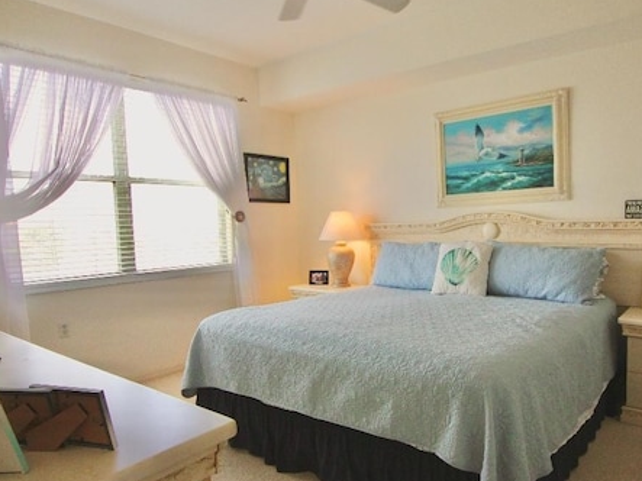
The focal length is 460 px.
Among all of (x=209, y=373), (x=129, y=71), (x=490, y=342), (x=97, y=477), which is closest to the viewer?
(x=97, y=477)

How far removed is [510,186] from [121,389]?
9.91ft

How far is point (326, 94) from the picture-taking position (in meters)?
4.21

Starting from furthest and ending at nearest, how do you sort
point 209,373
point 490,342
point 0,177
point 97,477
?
point 0,177 > point 209,373 > point 490,342 > point 97,477

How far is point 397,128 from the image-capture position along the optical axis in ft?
13.4

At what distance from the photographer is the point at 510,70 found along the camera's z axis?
131 inches

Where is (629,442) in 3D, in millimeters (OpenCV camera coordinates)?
(1639, 1075, 2219)

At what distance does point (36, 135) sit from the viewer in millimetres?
3292

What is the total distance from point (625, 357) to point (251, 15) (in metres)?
3.44

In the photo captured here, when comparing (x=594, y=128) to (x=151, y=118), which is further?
(x=151, y=118)

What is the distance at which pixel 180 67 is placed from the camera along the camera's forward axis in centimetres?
402

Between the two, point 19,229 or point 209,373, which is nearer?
point 209,373

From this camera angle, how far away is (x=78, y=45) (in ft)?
11.5

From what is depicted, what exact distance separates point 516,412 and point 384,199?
293cm

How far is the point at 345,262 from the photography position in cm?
418

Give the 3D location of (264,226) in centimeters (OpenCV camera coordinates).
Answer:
(-54, -13, 467)

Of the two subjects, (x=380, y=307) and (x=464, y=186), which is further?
(x=464, y=186)

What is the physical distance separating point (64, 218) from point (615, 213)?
3820 millimetres

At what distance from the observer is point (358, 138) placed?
439 centimetres

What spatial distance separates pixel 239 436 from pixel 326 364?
35.3 inches

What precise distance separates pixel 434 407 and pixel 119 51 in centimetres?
345

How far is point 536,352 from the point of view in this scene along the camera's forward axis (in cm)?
176

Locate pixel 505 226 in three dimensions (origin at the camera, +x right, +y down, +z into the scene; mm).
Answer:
(1424, -107, 3391)
